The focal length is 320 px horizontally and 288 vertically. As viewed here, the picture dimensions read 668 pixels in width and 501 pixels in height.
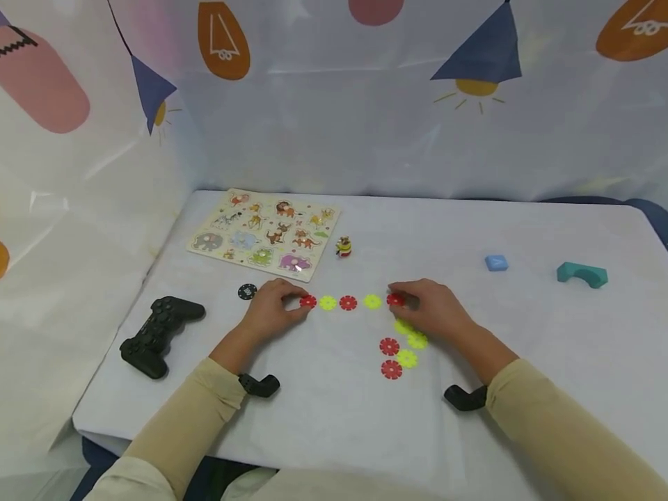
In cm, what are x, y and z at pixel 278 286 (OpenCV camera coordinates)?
(-9.9, 7.1, 55.8)

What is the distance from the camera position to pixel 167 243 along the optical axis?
27.26 inches

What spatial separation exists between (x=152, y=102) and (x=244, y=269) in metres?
0.375

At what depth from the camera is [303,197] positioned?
0.779 metres

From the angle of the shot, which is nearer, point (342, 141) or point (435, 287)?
point (435, 287)

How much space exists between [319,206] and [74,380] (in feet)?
1.918

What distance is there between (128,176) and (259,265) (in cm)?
29.6

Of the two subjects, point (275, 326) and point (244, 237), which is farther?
point (244, 237)

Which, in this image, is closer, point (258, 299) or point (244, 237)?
point (258, 299)

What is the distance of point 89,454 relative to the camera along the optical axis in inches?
19.43

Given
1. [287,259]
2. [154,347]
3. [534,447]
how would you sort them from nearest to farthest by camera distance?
[534,447] → [154,347] → [287,259]

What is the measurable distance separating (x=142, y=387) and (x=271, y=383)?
0.739 ft

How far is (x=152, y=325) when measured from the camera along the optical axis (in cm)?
52.6

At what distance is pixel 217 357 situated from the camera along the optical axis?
0.473m

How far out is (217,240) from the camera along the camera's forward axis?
2.261 ft

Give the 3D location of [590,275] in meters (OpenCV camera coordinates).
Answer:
(0.436, 0.048, 0.600)

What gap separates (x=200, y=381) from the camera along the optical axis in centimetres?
42.5

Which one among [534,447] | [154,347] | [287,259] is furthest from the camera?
[287,259]

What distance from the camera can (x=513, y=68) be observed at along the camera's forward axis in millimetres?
524

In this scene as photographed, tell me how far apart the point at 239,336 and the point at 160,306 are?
185 mm

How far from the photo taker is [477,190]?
73.3cm

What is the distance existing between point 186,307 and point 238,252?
168 mm

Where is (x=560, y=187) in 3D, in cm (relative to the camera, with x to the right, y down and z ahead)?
(45.2, -14.1, 69.9)
